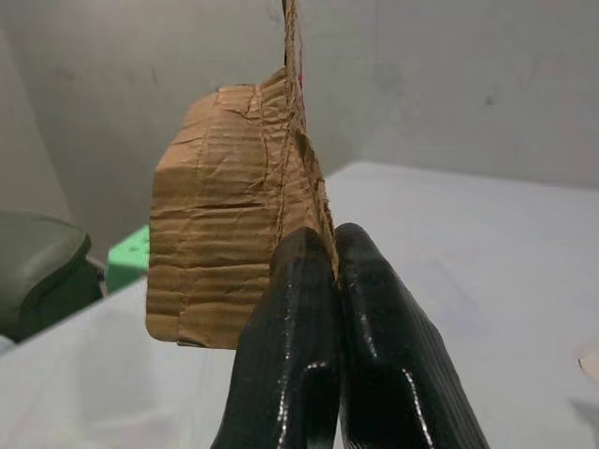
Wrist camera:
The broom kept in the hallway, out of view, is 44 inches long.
how far between the cardboard located at (229, 249) and the point at (235, 296)

16 mm

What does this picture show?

It shows a black two-fingered gripper with a piece of torn brown cardboard at its tips, above a white surface.

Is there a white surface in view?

Yes, there is a broad white surface in view.

Which is at a greater distance from the camera, the point at (424, 229) or the cardboard located at (229, 249)?

The point at (424, 229)

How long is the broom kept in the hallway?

44 inches

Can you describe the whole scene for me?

Two black gripper fingers reach up from the bottom of the view, with a creased, torn piece of brown cardboard at their tips. Behind them is a white surface with a bright green object near its left side, and a rounded dark green object sits at the far left. A plain grey wall fills the background.

